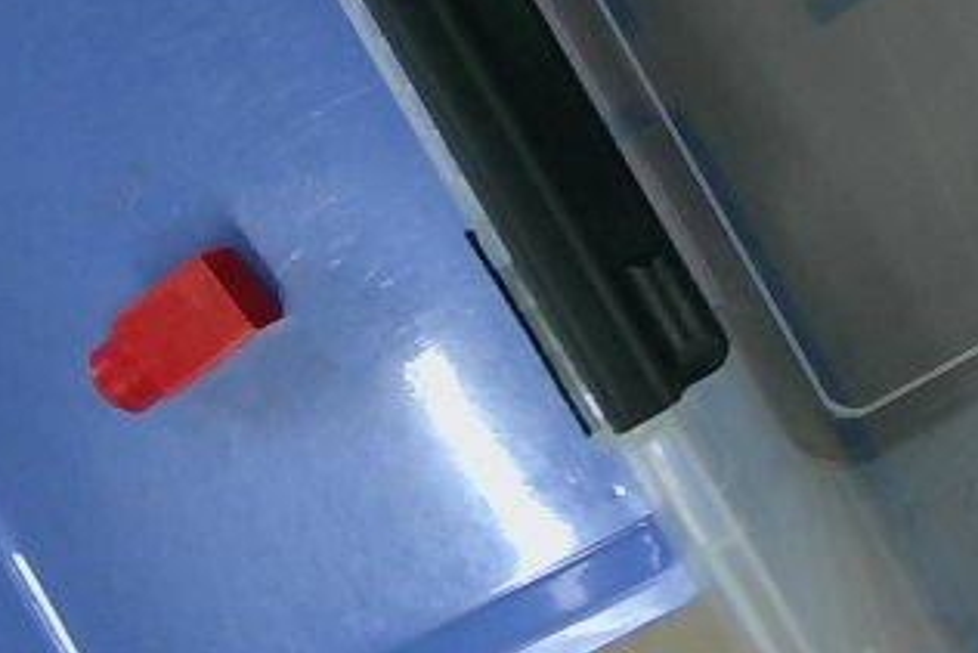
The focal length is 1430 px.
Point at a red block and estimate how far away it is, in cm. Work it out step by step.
Pixel: (212, 304)
Opposite edges: (101, 388), (254, 273)
Apparent span = sqrt((254 - 101)**2 + (388 - 273)**2) = 191 px
Real span ~ 6.1 cm
Distance = focal length * real span / apparent span = 1430 * 6.1 / 191 = 45.7 cm
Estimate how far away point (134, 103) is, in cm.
47.9
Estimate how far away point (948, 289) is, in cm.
47.7
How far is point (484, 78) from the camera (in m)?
0.30
